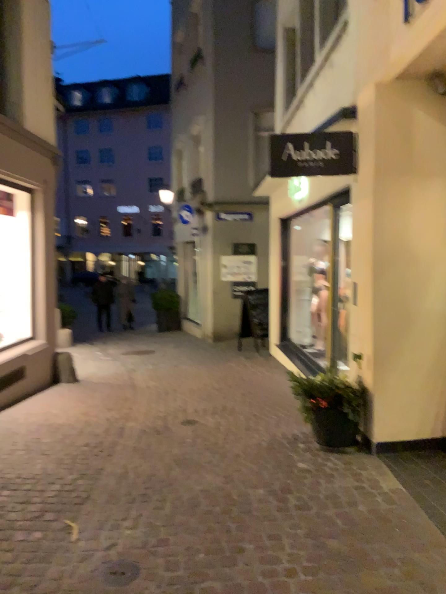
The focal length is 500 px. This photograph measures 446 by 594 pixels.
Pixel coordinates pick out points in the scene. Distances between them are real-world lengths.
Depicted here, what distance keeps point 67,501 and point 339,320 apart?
2868 mm

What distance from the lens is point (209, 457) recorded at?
12.8 ft

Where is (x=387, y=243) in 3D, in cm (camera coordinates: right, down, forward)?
(129, -36, 384)

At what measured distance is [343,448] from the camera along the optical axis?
13.1 ft

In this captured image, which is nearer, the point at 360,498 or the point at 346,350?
the point at 360,498

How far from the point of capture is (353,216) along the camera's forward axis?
4125mm

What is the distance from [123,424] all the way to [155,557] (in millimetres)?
2389

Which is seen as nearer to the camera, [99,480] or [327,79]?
[99,480]

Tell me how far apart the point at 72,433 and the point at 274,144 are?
3.17m

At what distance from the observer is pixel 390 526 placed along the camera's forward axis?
272 centimetres

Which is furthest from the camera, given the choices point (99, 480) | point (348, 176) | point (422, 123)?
point (348, 176)

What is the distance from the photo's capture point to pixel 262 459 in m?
3.82

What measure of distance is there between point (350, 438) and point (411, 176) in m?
2.13

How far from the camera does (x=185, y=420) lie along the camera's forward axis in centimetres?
492

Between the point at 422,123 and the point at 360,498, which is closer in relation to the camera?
the point at 360,498

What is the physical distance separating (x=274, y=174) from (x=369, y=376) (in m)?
1.95

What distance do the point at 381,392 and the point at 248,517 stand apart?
1.61 m

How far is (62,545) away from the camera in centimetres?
261

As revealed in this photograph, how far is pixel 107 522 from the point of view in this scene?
9.37 feet

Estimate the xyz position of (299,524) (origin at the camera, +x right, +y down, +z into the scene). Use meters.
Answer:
(0.43, 1.31, 2.76)

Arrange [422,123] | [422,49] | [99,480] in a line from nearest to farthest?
[422,49] → [99,480] → [422,123]

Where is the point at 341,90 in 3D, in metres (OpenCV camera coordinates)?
(1.07, -1.79, 4.42)

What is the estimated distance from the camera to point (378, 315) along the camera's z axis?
3.87 metres
